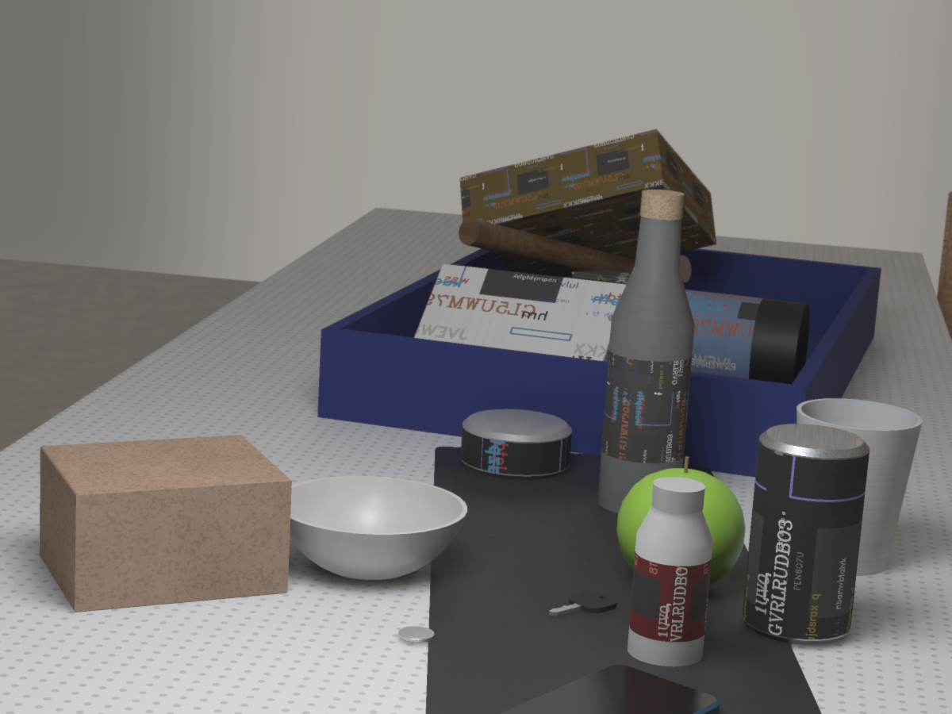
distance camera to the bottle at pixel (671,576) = 1.11m.
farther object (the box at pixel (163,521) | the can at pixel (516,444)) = The can.
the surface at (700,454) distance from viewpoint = 1.54m.
